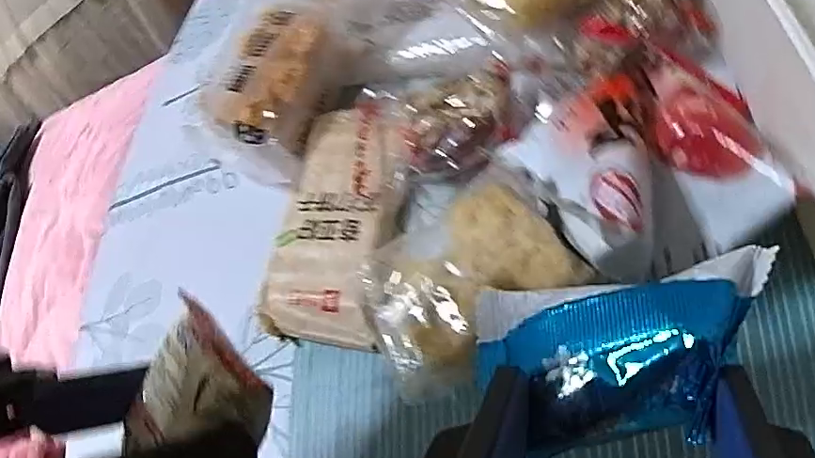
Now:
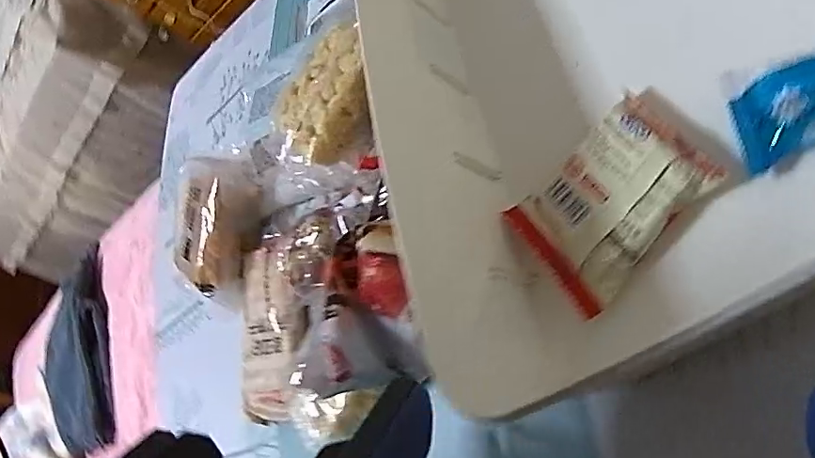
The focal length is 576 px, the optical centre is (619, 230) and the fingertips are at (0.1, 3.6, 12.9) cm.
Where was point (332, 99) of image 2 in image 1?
out of view
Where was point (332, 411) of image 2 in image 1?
[460, 327]
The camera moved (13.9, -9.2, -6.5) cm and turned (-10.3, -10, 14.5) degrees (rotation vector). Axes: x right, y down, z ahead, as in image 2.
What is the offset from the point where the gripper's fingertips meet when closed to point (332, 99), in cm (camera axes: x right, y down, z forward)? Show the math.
In image 1: out of view, so can't triangulate
Depth by eye ≈ 29.4 cm
Right of the camera ≈ -16.4 cm
Down from the camera ≈ -7.5 cm
Offset = (right, down, depth) − fingertips = (-16.4, -7.5, 29.4) − (0.1, 3.6, 12.9) = (-16.5, -11.1, 16.5) cm
Between the fingers? no
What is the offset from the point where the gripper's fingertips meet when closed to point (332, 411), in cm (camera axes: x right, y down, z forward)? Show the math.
In image 1: (460, 327)
Lens distortion: too large to triangulate
Depth by eye ≈ 27.0 cm
Right of the camera ≈ -15.4 cm
Down from the camera ≈ 9.7 cm
Offset = (right, down, depth) − fingertips = (-15.4, 9.7, 27.0) − (0.1, 3.6, 12.9) = (-15.5, 6.1, 14.1) cm
Between the fingers? no
